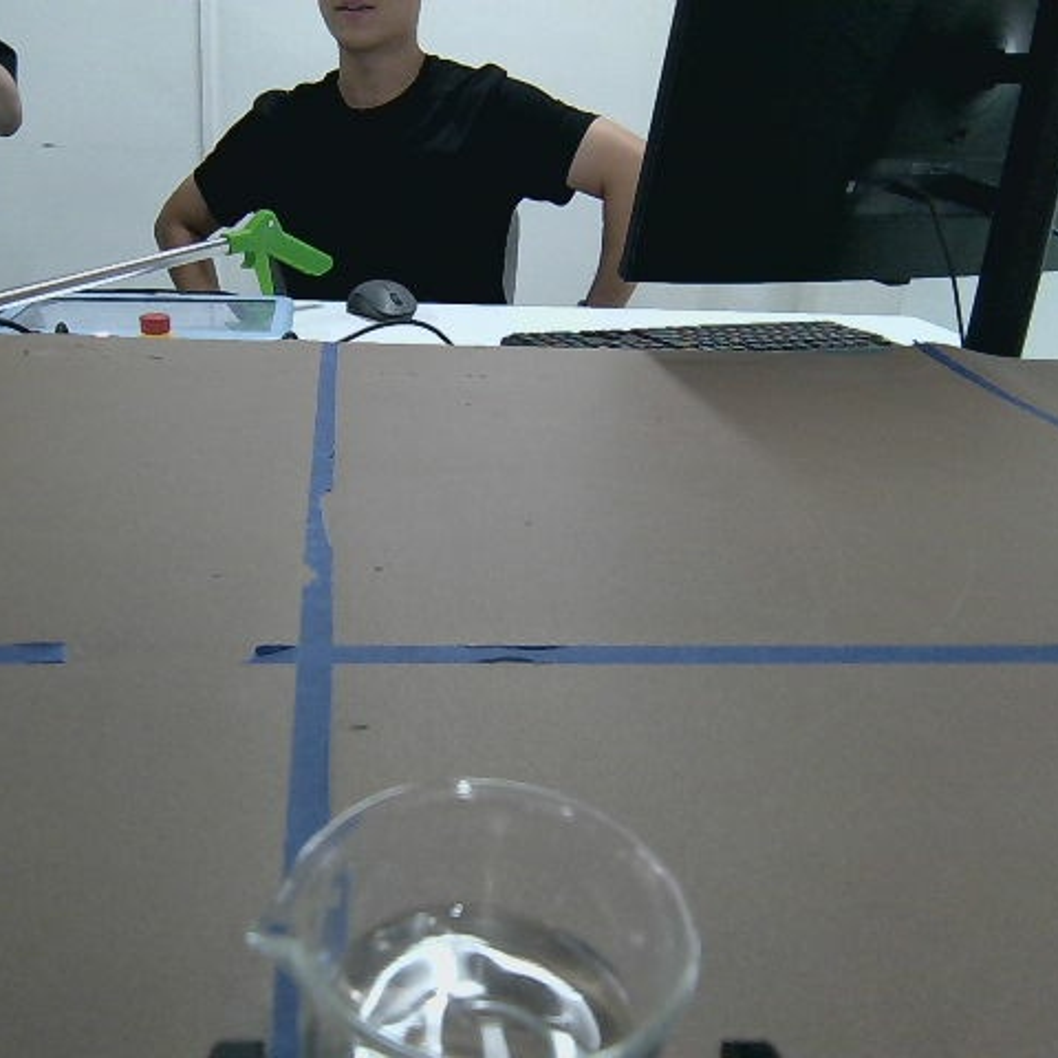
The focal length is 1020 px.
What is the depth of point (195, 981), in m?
0.188
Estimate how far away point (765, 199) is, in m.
0.728
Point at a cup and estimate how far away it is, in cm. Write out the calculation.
Position in the image: (461, 915)
Opposite edges: (261, 918), (688, 918)
Apparent size = 688 - 261 = 427 px
Actual size ≈ 8.4 cm
Distance from the camera = focal length · actual size / apparent size = 1020 · 8.4 / 427 = 20.1 cm
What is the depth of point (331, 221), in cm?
152.9
